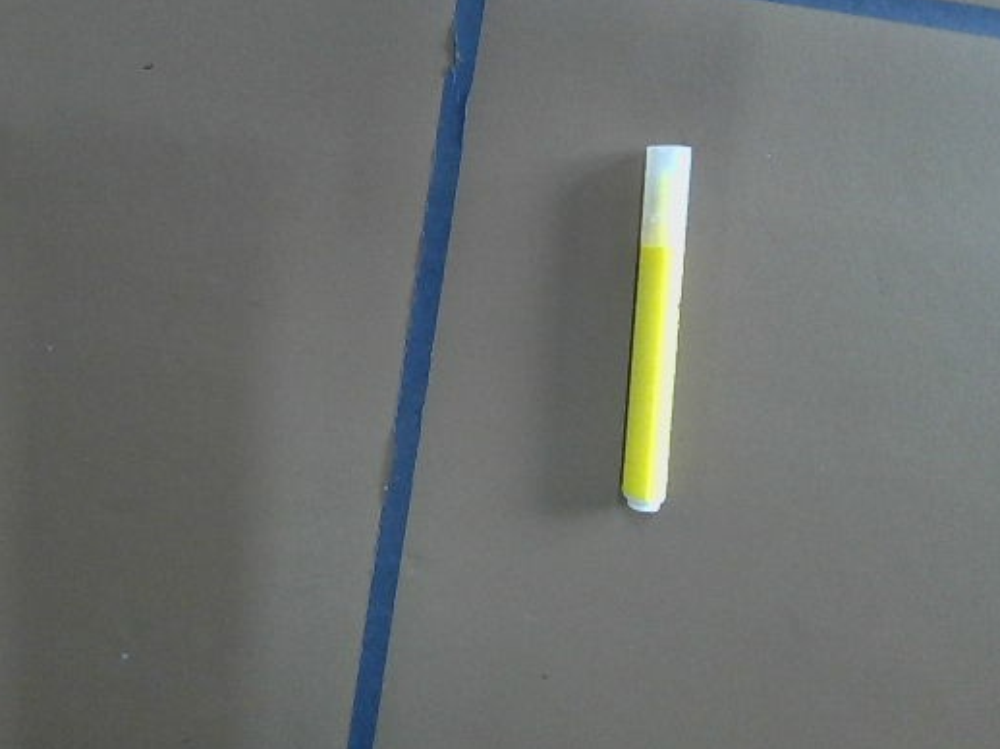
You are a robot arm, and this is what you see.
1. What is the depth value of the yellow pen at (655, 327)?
Roughly 32.3 centimetres.
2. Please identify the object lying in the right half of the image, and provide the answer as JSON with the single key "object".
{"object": "yellow highlighter"}
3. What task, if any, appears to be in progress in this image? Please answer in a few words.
No task is evidently underway.
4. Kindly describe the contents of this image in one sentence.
A yellow highlighter with a translucent whitish cap lies on a plain brownish-grey surface marked with strips of blue tape.
